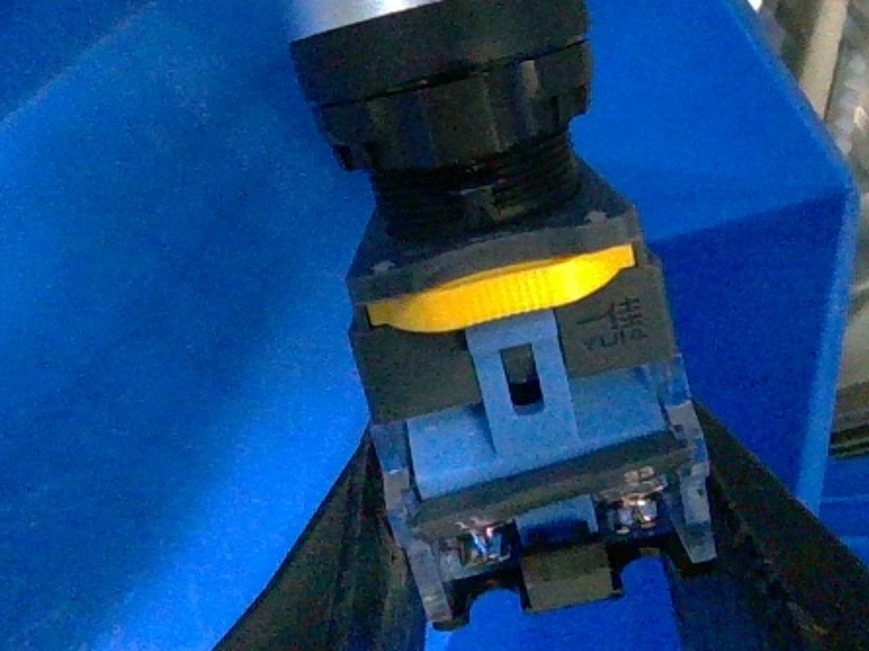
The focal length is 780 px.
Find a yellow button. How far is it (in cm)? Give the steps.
Pixel: (530, 285)
Endpoints: (372, 323), (634, 262)
Size in the image = √((634 - 372)² + (323 - 262)²) = 269 px
True size ≈ 2.5 cm
Depth = focal length · true size / size in the image = 780 · 2.5 / 269 = 7.2 cm
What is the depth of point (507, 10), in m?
0.068
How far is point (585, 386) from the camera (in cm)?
7.8
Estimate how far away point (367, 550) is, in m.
0.070
